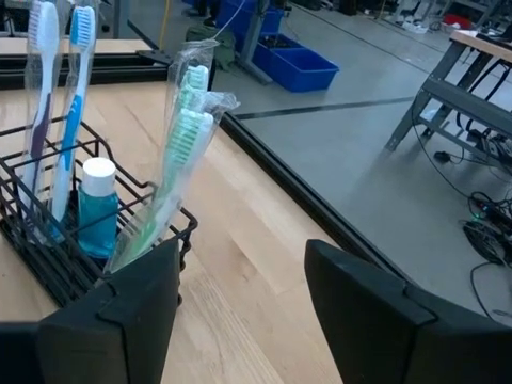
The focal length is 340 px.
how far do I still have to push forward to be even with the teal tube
Around 13.6cm
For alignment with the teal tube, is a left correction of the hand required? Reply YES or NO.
YES
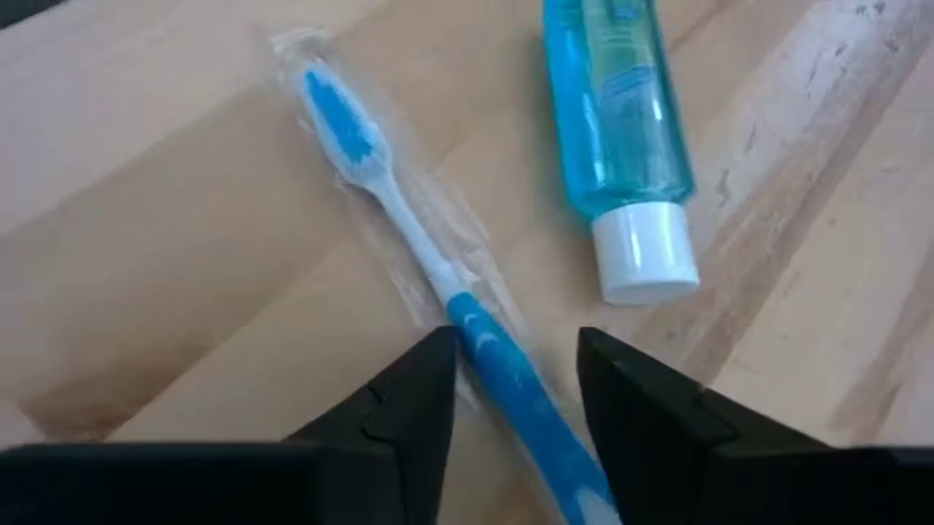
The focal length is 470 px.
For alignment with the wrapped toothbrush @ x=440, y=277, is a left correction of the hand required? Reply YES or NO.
YES
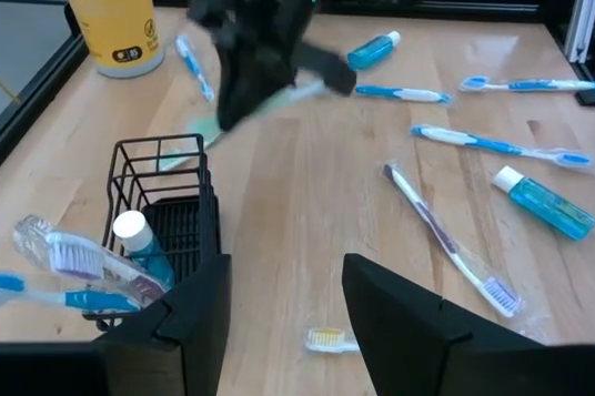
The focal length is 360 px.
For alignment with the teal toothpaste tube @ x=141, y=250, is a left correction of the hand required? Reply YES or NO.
YES
